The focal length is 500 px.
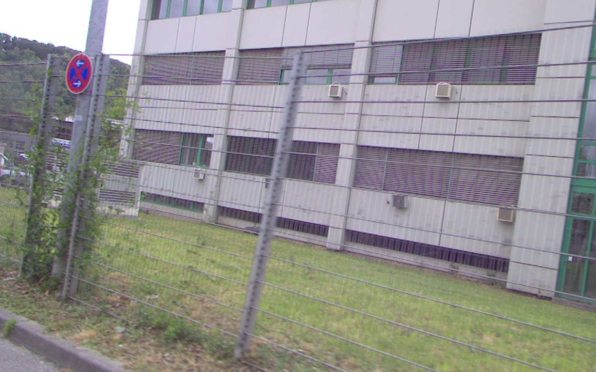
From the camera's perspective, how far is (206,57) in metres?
4.60

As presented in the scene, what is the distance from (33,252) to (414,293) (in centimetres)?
552

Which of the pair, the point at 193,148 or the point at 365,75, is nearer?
the point at 365,75

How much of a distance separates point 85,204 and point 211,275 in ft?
7.00

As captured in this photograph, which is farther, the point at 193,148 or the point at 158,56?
the point at 193,148

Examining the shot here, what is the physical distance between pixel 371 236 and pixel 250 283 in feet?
42.5

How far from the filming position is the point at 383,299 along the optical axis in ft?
21.6

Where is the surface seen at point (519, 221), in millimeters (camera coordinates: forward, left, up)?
(14726, -6936, -1050)

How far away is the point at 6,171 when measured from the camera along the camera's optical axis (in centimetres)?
647

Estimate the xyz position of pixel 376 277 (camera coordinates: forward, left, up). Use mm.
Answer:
(10557, -1707, -1908)

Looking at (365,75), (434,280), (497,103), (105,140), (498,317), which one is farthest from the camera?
(434,280)

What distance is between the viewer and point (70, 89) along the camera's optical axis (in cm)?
570

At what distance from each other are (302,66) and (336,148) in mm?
16610

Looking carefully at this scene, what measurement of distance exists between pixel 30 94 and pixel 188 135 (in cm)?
2066

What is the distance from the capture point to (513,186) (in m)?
15.8

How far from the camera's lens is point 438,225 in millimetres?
17218

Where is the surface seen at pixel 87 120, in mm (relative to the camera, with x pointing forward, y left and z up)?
(5465, 2115, 633)

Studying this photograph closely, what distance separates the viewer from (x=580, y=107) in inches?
98.1

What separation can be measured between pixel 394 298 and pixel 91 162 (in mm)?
4154

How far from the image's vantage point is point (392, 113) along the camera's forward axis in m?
18.9

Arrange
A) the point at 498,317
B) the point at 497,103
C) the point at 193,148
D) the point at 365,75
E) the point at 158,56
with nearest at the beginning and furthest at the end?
the point at 497,103 < the point at 365,75 < the point at 158,56 < the point at 498,317 < the point at 193,148

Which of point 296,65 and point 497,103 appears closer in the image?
point 497,103

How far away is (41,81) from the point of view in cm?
599
